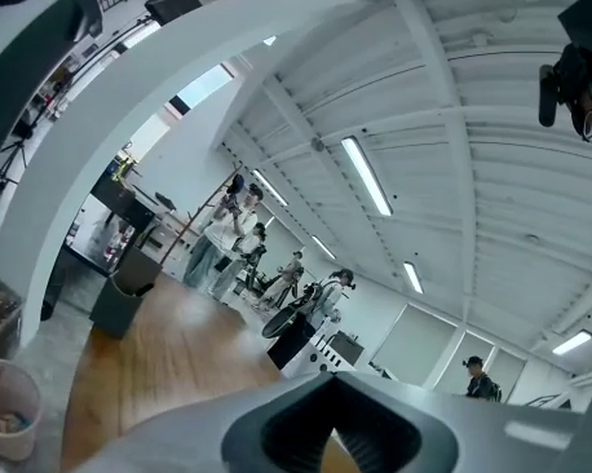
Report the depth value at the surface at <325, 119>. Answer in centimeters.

about 237 cm

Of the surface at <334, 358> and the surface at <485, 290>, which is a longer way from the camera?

the surface at <485, 290>

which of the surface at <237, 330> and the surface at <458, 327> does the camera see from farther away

the surface at <458, 327>

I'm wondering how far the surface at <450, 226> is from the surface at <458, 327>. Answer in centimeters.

about 294 cm

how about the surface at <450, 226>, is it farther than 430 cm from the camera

no

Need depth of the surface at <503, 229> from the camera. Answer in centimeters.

about 149 cm

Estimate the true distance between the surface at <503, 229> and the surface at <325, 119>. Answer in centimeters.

about 251 cm

